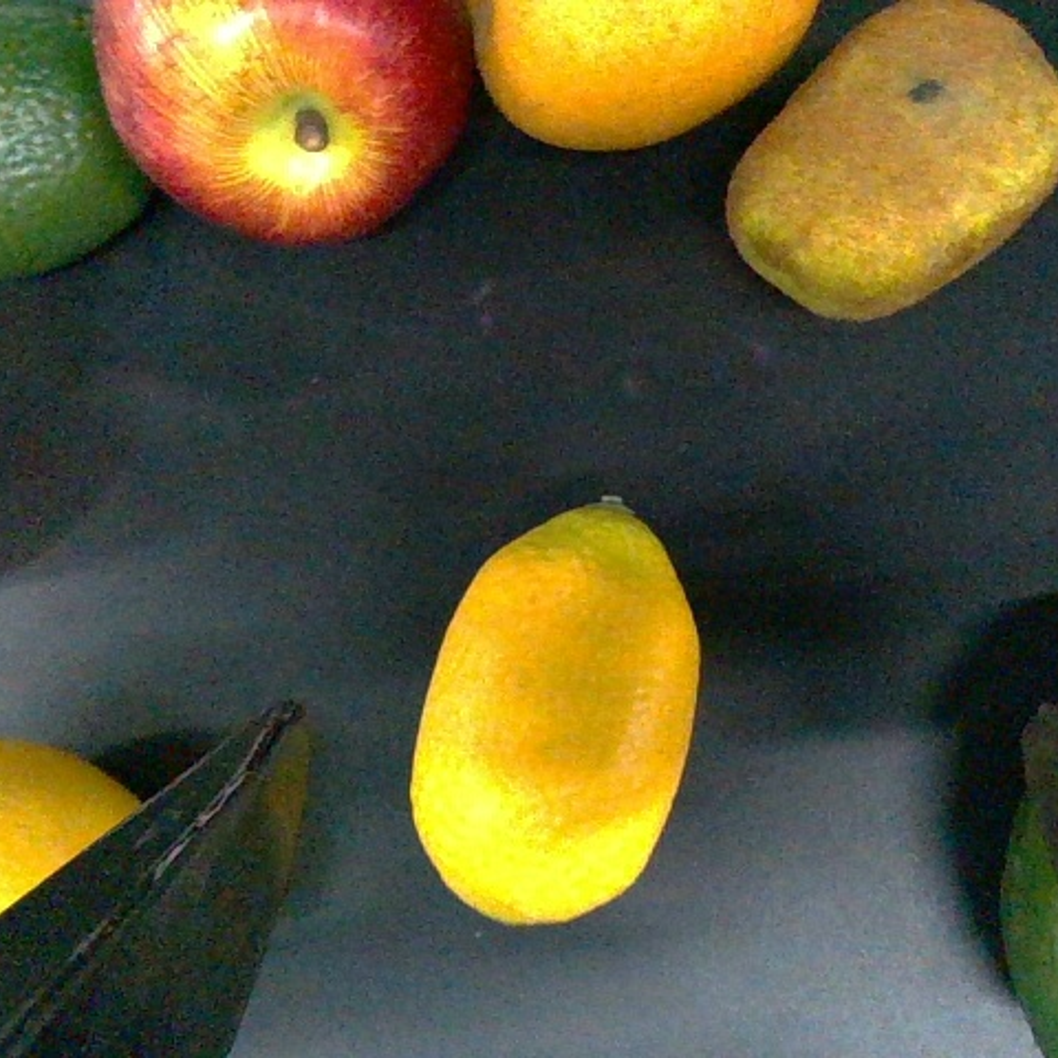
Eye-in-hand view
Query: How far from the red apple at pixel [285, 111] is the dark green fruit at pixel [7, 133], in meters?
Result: approx 0.074 m
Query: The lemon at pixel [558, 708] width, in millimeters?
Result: About 51 mm, judging by the image.
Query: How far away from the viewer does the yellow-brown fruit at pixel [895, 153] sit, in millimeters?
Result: It's about 174 mm away.
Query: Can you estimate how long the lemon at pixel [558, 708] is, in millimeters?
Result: 85 mm, roughly.
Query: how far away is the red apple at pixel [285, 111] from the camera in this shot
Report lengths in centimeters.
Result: That's 17.8 cm.
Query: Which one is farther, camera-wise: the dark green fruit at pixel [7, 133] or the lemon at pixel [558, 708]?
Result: The dark green fruit is farther.
